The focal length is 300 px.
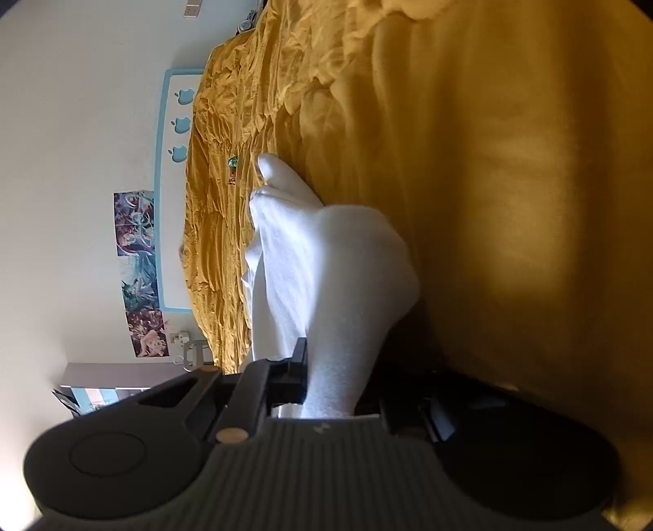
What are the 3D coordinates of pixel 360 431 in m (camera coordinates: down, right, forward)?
(0.032, 0.007, 0.057)

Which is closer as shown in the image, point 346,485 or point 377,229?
point 346,485

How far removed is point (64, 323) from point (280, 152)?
2395 millimetres

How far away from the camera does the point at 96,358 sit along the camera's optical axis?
1850mm

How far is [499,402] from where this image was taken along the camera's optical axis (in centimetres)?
7.0

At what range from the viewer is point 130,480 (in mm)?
37

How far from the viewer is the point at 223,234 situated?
1303 millimetres

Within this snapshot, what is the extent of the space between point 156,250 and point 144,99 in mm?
947

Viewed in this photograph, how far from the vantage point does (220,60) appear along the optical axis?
1054 millimetres

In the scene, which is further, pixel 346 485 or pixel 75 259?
pixel 75 259

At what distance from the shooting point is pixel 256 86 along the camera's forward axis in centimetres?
49.8

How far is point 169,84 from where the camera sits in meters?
1.300

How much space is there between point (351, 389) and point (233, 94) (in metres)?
1.286

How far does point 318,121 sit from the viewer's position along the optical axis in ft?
0.581

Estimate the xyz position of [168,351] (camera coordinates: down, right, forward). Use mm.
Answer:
(579, -1190, 2064)

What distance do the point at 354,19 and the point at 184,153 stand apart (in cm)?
169.9

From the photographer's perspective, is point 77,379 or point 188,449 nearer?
point 188,449

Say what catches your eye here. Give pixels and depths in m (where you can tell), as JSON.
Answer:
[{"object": "headboard", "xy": [171, 122], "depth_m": 1.407}, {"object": "quilt", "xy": [489, 163]}]
